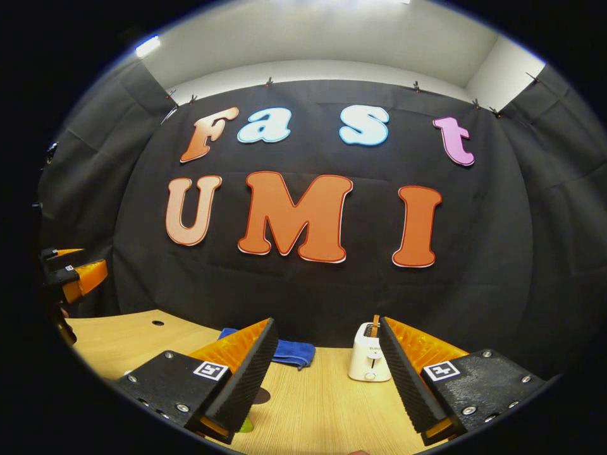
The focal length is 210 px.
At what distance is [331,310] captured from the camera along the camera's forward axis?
1.871ft

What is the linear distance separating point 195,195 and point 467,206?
972 mm

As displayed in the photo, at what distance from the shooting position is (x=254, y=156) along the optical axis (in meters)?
0.668

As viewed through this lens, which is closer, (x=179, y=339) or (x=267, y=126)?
(x=179, y=339)

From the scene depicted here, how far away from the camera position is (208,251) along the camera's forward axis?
0.651m

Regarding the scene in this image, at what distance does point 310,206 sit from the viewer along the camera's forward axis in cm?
60.4

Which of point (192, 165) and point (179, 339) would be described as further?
point (192, 165)

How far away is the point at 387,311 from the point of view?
53.7cm

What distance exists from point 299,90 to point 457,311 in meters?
1.151

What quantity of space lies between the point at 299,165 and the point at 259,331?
0.595 meters

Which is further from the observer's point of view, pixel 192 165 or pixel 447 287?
pixel 192 165

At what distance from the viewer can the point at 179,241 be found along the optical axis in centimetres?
66.8

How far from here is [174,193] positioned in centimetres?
68.1

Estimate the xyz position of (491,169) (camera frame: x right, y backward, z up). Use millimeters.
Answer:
(721, -505, 271)

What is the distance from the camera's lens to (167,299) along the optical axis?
25.84 inches

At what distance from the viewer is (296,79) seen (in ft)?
2.347

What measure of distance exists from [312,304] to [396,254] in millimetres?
308

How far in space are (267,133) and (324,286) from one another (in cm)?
64.1

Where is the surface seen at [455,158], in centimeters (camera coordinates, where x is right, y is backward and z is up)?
(53.7, -54.1, 29.3)

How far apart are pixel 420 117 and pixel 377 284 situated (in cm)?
71.7

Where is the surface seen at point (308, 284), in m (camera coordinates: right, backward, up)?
(0.014, -0.587, -0.194)
